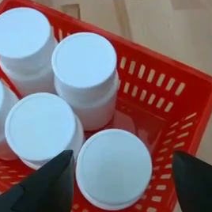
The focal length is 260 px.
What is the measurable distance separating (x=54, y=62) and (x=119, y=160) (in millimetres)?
62

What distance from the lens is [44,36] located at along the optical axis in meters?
0.146

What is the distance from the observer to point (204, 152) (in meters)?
0.196

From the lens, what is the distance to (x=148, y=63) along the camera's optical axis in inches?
6.46

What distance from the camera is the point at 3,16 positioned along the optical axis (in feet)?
0.493

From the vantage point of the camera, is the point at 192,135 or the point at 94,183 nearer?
the point at 94,183

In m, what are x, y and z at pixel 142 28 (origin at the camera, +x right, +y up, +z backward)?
(0.033, 0.070, -0.238)

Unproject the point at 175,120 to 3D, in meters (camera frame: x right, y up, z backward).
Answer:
(0.050, -0.011, -0.187)

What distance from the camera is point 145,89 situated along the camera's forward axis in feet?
0.608

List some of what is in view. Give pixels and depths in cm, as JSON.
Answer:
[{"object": "red basket", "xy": [182, 102], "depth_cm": 17.5}]

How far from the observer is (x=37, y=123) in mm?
125

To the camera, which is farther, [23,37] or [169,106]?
[169,106]

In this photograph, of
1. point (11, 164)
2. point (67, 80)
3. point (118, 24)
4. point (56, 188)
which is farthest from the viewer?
point (118, 24)

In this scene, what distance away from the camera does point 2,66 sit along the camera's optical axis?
6.09 inches

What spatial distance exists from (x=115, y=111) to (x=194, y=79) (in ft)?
0.224

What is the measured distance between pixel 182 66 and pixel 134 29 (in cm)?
9.5

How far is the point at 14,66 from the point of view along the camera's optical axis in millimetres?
149

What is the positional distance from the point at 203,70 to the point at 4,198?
200 millimetres
